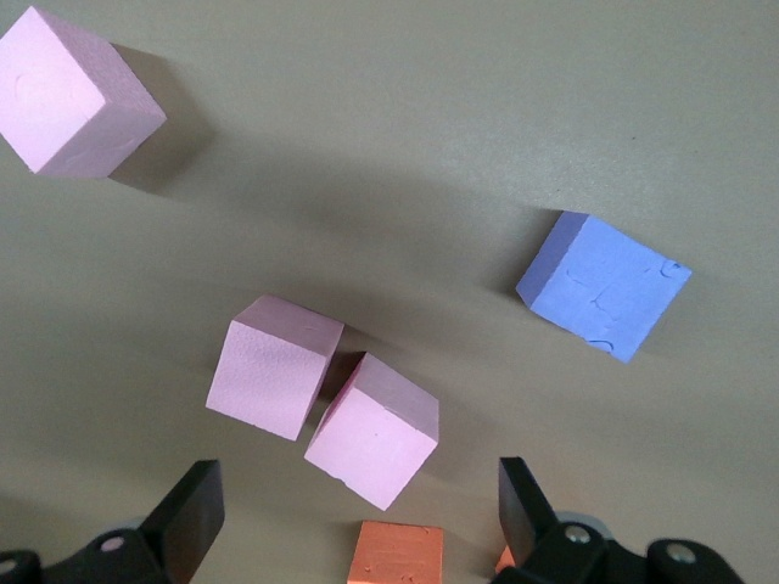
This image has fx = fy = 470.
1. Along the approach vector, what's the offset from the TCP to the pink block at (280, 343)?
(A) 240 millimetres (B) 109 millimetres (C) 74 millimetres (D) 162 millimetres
(B) 109 millimetres
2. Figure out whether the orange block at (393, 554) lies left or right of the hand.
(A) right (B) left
(A) right
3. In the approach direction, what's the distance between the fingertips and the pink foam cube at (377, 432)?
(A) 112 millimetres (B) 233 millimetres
(A) 112 millimetres
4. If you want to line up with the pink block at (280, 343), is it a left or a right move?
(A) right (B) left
(B) left
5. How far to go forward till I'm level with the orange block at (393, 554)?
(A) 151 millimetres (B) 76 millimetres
(A) 151 millimetres
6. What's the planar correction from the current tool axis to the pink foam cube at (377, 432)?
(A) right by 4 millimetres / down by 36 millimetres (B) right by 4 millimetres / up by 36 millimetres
(A) right by 4 millimetres / down by 36 millimetres
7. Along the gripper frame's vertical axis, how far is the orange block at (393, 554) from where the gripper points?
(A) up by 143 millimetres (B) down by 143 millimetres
(B) down by 143 millimetres
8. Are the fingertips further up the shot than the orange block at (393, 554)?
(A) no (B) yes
(B) yes
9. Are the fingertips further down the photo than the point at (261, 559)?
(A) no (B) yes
(A) no
